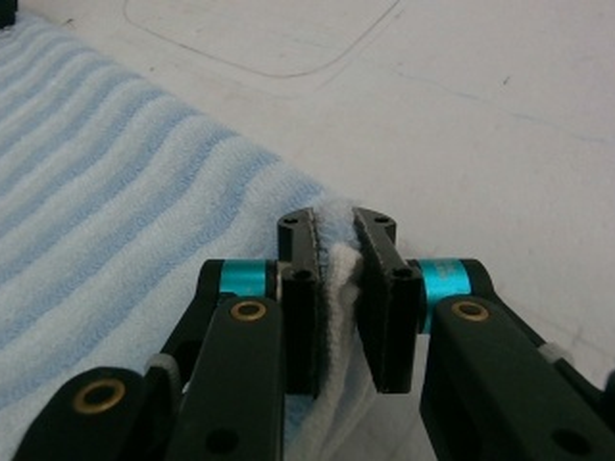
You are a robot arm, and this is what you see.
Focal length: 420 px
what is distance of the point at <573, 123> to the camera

13.2 cm.

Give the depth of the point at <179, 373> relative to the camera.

6.5 cm.

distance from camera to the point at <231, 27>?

19.2 cm.

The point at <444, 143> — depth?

13.7 cm.

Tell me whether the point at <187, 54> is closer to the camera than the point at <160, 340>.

No.

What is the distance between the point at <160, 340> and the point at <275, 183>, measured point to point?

5.1 cm.

